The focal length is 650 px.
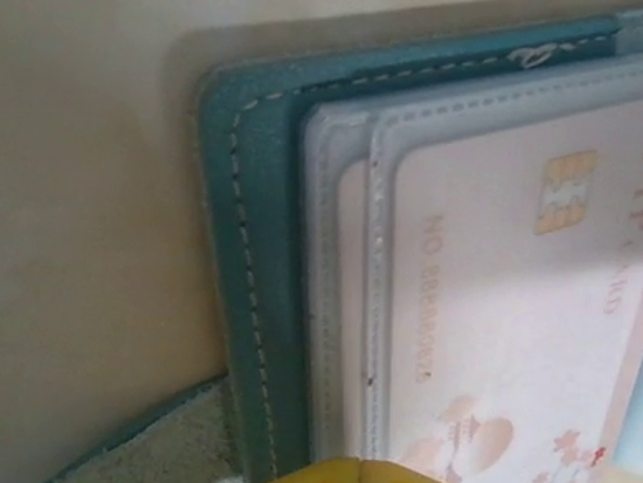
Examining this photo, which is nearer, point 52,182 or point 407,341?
point 52,182

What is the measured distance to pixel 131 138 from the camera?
0.069 metres

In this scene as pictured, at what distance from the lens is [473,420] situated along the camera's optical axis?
4.01 inches

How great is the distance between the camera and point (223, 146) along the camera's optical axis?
0.070 metres

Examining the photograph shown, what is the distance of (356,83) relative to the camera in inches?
2.87

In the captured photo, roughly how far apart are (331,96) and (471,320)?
3.9 cm

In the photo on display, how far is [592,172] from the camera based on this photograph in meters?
0.088

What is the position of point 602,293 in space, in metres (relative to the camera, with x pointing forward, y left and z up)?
(0.102, -0.045, -0.008)

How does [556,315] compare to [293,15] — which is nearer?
[293,15]

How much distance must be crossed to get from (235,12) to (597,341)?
0.262 ft

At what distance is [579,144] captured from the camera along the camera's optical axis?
0.085 meters

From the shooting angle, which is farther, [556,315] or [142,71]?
[556,315]

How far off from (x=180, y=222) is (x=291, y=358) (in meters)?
0.024

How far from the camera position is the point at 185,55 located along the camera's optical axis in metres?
0.067

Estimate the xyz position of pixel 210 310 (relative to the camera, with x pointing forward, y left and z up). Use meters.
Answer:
(0.083, 0.014, -0.009)

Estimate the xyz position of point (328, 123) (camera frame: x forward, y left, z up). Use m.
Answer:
(0.069, -0.001, 0.012)

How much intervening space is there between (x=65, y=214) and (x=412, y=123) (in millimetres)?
39

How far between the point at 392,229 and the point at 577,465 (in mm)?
79

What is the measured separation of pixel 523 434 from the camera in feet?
0.362

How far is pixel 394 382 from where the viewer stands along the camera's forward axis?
9.0 centimetres

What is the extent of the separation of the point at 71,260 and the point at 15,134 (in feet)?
0.049
